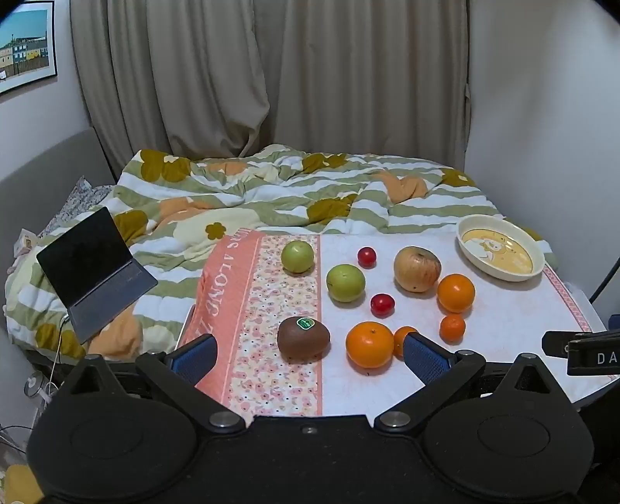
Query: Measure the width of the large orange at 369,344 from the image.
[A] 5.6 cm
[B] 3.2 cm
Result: A
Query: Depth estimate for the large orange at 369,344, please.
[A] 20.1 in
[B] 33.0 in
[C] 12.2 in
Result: C
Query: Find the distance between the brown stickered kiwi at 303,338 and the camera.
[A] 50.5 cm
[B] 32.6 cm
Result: B
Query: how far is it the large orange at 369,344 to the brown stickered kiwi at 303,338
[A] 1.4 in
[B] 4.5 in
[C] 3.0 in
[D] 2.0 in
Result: C
